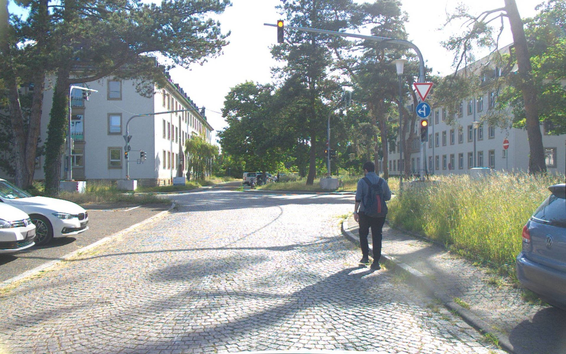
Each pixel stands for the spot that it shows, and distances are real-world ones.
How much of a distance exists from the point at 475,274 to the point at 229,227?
830 centimetres

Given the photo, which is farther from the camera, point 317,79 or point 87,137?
point 87,137

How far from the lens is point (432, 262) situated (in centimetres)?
790

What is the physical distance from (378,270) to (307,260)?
1.43m

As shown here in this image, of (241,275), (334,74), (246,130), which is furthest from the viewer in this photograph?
(246,130)

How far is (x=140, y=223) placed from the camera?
16.1m

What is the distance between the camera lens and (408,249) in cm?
929

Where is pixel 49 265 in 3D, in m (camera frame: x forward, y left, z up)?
(8.68, 4.35, -1.58)

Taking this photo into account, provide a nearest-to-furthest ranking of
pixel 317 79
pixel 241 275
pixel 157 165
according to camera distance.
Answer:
pixel 241 275 < pixel 317 79 < pixel 157 165

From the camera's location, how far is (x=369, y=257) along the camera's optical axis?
8149 millimetres

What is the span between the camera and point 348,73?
41745 millimetres

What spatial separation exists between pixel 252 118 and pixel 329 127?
17738mm

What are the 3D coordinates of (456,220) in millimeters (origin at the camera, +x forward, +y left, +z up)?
(9784, -3479, -906)

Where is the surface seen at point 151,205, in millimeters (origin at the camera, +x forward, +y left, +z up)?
(22960, 6594, -1428)

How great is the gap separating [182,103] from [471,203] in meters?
64.5

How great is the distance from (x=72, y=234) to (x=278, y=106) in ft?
114

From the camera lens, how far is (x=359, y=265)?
327 inches

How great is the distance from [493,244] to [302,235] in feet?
17.9

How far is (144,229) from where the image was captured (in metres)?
14.6

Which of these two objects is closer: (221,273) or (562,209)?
(562,209)

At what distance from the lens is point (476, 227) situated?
8.77m

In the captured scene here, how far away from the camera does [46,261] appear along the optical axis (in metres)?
9.08
